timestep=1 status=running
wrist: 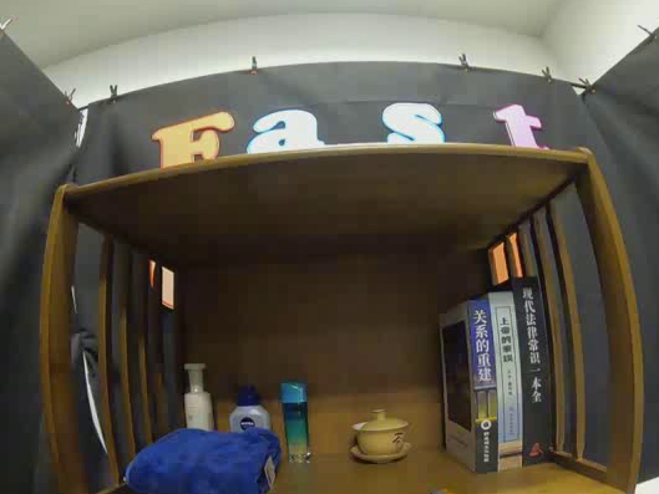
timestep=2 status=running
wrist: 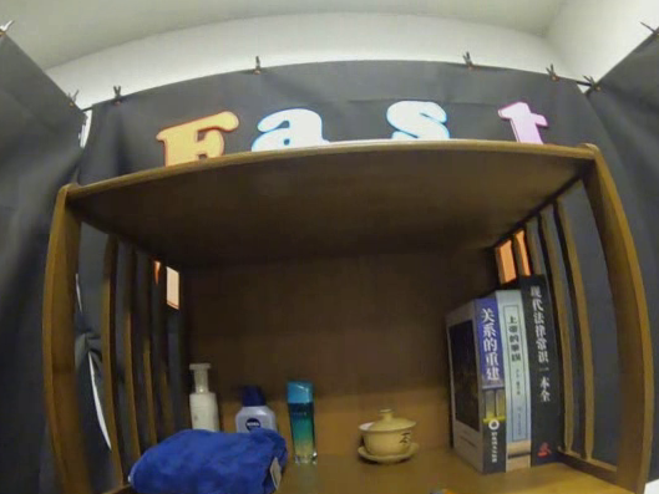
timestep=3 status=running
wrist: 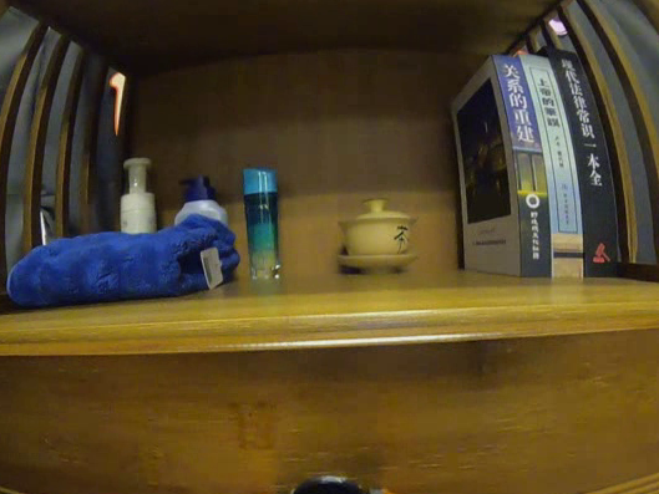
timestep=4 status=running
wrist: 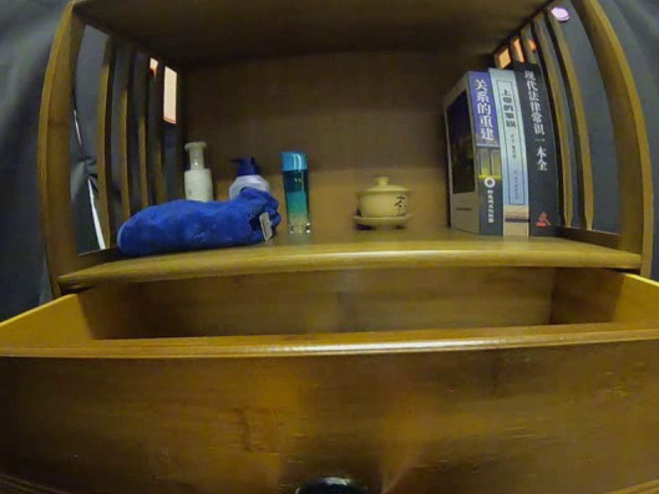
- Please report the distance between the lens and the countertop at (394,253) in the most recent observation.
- About 13.5 inches.
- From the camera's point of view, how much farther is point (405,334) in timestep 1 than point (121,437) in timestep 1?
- Looks like 10.5 inches.
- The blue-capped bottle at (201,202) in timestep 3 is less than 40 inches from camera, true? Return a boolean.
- True
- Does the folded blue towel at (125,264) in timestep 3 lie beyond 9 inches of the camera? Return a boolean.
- True
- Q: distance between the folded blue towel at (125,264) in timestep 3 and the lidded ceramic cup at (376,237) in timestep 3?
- Around 10.3 inches.
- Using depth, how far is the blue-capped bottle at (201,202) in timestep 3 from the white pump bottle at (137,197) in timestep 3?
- I'd say 3.9 inches.
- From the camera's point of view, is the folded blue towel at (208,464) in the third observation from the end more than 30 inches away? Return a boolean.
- False
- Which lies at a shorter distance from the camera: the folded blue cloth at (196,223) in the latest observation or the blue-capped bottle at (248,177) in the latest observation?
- The folded blue cloth is closer.
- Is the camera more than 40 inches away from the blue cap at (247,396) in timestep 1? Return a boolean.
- False
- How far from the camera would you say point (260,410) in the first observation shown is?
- Estimated at 24.1 inches.
